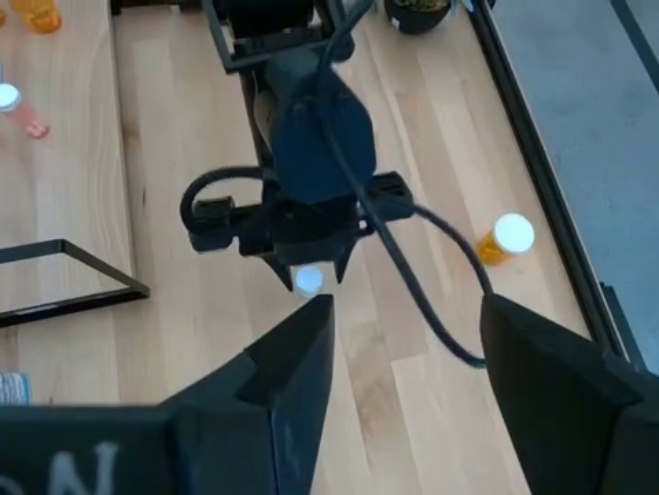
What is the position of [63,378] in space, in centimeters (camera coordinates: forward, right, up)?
(46.7, -27.0, -13.4)

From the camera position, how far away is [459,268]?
20.67 inches

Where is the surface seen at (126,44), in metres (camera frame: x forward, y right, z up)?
(0.600, -0.268, 0.270)

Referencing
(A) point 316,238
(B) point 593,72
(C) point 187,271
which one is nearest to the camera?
(A) point 316,238

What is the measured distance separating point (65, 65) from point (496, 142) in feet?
1.78

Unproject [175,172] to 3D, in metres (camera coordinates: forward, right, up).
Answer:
(0.546, -0.185, 0.091)

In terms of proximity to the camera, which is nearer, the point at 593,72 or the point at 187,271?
the point at 187,271

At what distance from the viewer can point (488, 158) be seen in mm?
575

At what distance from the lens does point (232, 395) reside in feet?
0.20

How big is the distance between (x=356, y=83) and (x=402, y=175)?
150 mm

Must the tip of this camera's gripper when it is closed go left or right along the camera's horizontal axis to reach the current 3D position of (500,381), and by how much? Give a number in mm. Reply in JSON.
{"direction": "right", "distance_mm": 18}

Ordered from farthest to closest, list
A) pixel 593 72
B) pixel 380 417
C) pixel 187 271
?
pixel 593 72, pixel 187 271, pixel 380 417

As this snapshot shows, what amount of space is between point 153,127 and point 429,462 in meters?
0.51

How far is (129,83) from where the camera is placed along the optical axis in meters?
0.58

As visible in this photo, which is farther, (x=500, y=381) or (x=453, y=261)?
(x=453, y=261)

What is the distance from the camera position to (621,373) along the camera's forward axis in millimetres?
64

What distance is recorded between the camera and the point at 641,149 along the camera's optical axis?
1655mm

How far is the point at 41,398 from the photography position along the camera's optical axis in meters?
0.46

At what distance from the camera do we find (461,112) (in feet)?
1.95

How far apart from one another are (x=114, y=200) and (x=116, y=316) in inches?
4.93

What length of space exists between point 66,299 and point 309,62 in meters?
0.36

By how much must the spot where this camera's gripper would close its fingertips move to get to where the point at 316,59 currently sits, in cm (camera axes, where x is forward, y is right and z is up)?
(12.9, -2.5, 11.9)

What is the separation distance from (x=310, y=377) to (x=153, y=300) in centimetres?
45.6

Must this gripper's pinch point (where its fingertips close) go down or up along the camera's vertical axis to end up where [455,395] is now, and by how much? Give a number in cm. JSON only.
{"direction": "down", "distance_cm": 14.6}

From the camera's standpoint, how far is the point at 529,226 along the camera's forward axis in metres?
0.47

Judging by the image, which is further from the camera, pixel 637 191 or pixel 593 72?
pixel 593 72

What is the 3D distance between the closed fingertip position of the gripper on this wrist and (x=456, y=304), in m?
0.43
